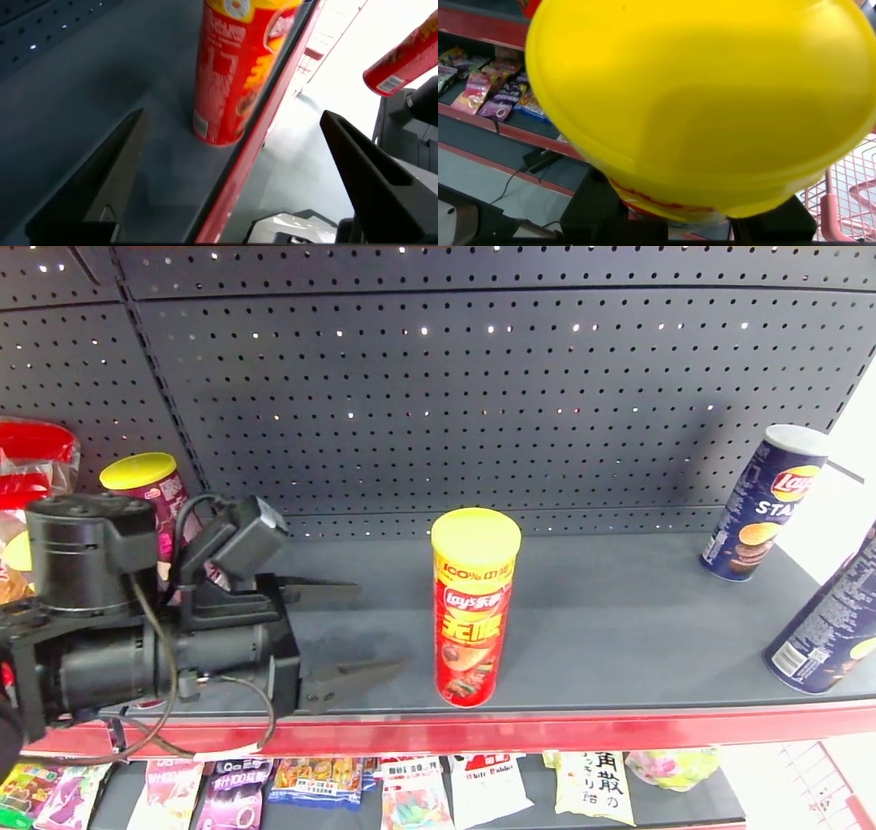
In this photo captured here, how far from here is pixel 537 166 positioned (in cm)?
106.6

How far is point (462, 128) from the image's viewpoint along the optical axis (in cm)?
126.1

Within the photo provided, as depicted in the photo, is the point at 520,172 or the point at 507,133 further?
the point at 520,172

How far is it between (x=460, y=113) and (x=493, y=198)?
558 millimetres

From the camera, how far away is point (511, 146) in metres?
1.176

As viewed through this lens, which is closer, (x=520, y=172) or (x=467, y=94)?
(x=467, y=94)

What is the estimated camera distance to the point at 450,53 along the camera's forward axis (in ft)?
3.082

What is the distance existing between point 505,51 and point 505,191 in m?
0.689

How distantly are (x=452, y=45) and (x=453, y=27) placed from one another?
2.697 feet

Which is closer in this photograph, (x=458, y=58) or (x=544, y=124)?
(x=544, y=124)

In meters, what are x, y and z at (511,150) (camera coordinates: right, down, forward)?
(-0.742, 0.144, 1.162)

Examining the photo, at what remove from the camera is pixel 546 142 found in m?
0.726

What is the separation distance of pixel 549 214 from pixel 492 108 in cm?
57.1

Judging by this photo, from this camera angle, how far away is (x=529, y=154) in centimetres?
109.6

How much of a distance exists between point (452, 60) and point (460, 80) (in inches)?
5.17

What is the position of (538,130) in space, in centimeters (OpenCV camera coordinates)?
(-38.0, 2.3, 72.9)

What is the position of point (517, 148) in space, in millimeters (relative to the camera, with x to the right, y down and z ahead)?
(-714, 134, 1164)

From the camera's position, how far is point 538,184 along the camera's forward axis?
1076 millimetres

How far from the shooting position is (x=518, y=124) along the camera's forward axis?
0.745 metres

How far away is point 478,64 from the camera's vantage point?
91.4cm

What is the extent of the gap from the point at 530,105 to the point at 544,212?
0.589 metres
